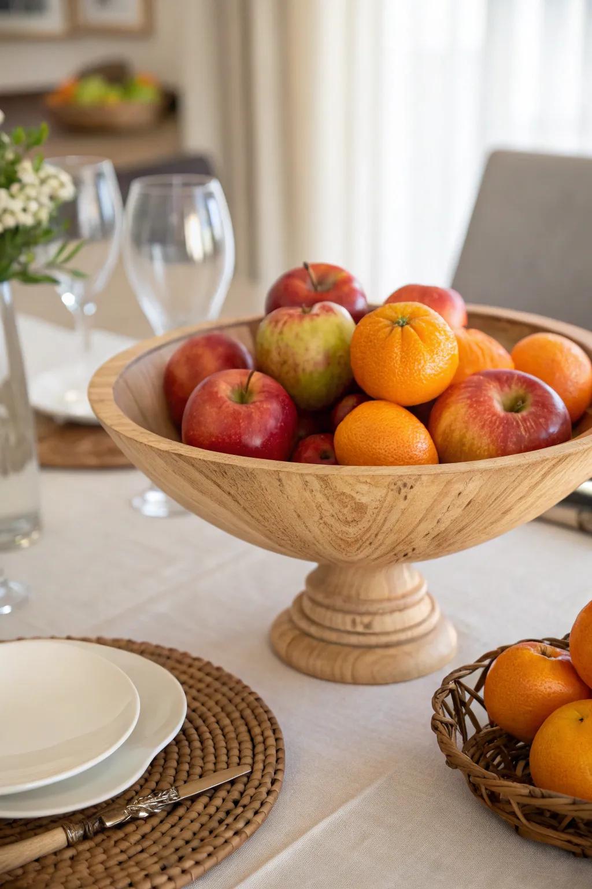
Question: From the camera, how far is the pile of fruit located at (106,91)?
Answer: 303.0 centimetres

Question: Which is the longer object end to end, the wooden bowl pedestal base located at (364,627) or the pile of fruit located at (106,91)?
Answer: the pile of fruit

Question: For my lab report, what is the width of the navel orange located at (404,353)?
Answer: 6.3 centimetres

